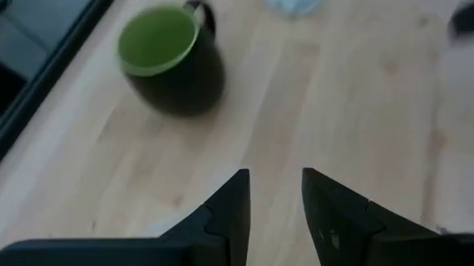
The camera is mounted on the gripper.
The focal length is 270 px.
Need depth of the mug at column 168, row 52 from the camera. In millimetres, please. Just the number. 288
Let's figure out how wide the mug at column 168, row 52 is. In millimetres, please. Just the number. 92
